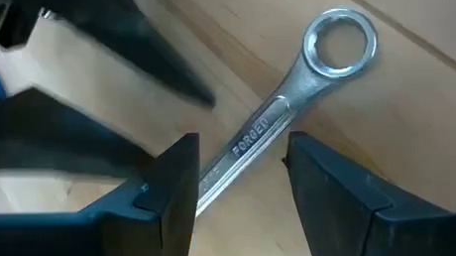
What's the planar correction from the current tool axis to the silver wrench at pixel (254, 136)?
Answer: left by 0.1 cm and up by 0.4 cm
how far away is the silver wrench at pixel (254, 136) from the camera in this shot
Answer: 10.8 cm
